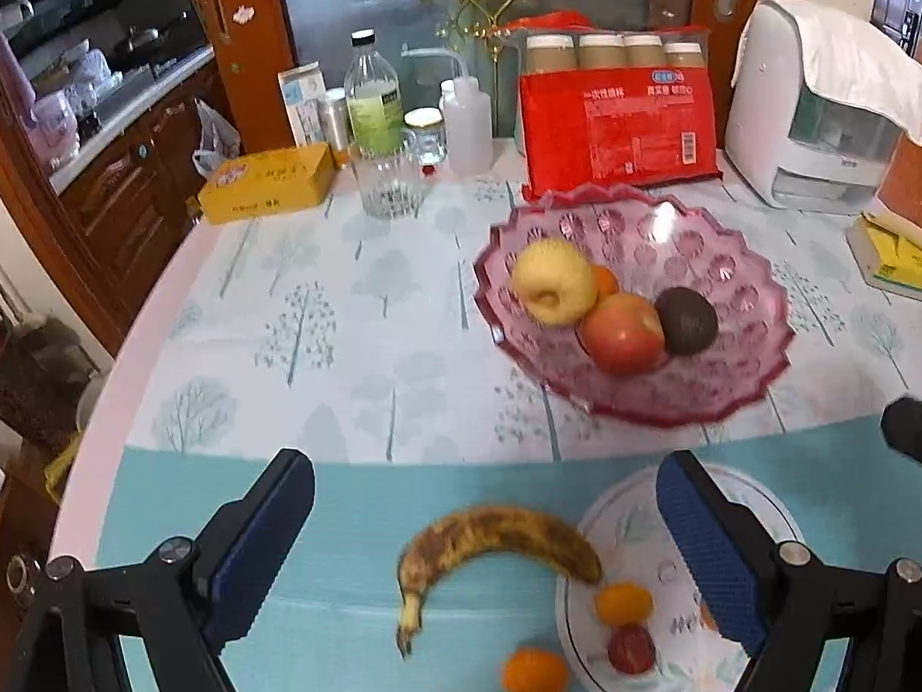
Looking from the camera, should the label 'the dark avocado is on the left of the spotted banana' be rejected? Format: JSON

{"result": "yes"}

In a NumPy image array indexed as img[row, col] with row 0 at the top, is the row index of the spotted banana smaller than that of the red apple located at (621, 331)? Format: JSON

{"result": "no"}

If the spotted banana were nudged slightly rightward in the image, would it get farther sideways from the dark avocado? Format: JSON

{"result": "no"}

